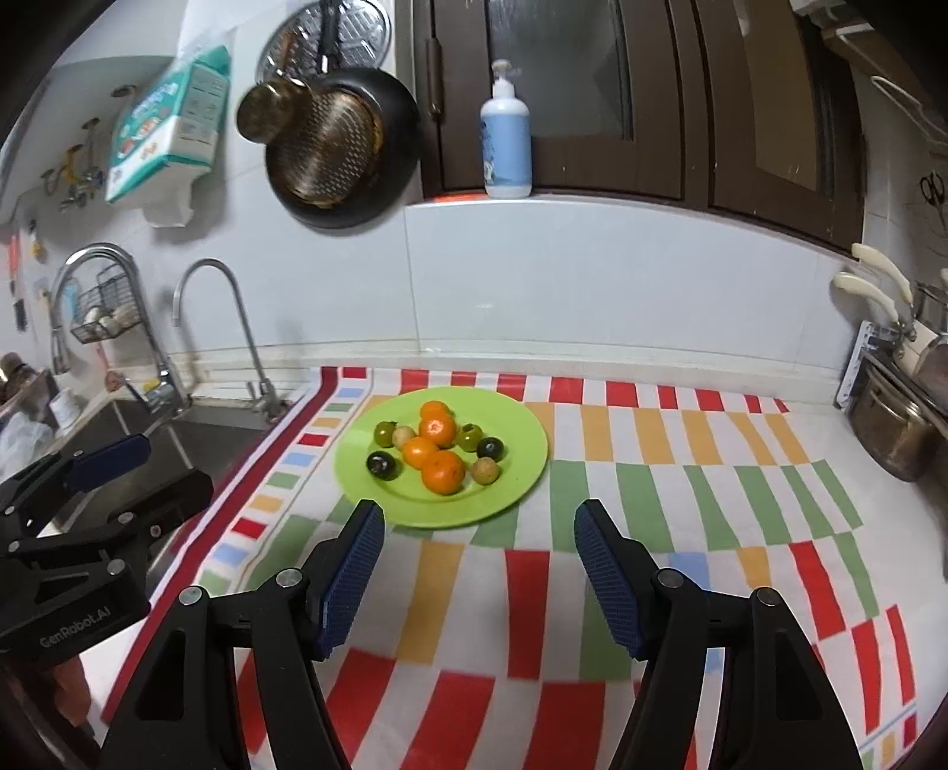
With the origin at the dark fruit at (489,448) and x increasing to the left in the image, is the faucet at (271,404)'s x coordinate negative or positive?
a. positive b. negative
a.
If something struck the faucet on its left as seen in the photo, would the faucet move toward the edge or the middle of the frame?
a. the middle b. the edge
a.
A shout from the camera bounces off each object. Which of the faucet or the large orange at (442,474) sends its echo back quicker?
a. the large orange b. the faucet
a.
